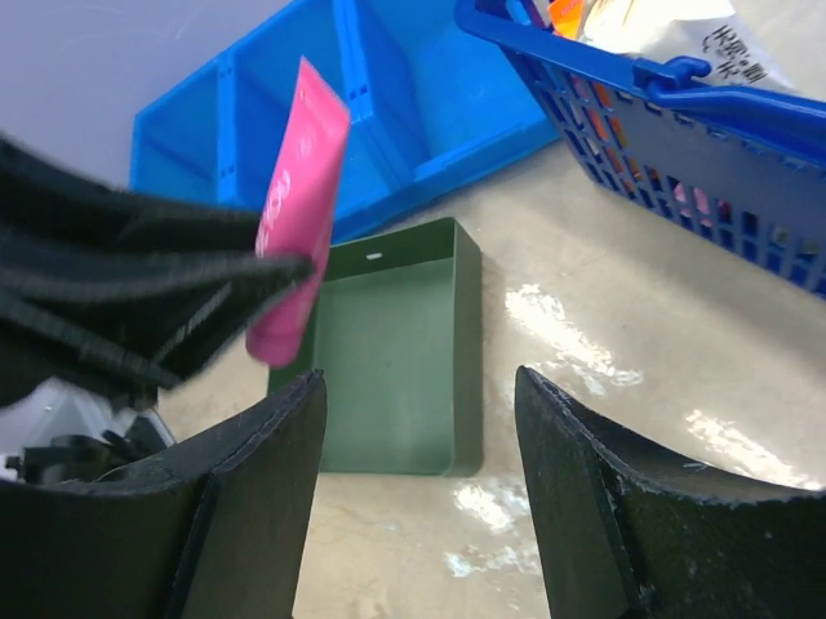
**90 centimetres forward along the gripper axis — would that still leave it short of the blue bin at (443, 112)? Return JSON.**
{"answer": false}

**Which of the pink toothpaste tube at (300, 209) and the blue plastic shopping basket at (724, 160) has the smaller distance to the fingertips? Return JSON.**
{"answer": "pink toothpaste tube"}

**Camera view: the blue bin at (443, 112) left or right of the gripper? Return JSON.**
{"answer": "right"}

